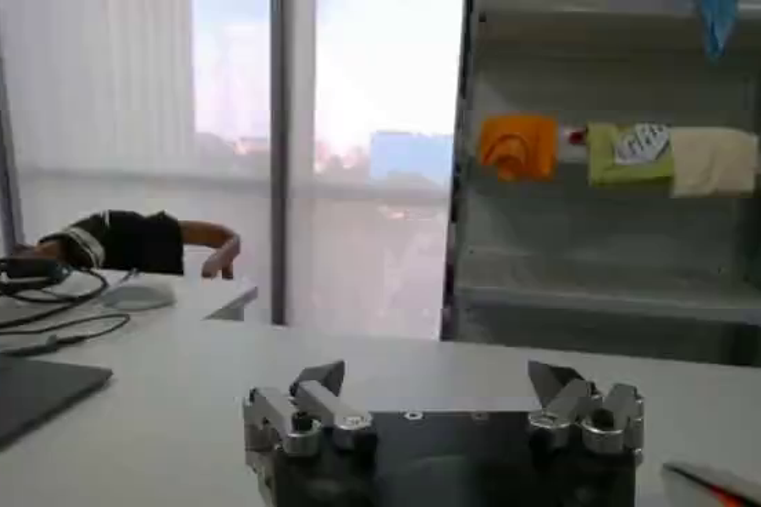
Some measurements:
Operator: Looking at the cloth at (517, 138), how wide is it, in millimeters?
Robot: 183 millimeters
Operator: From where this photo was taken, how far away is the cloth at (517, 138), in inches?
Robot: 42.4 inches
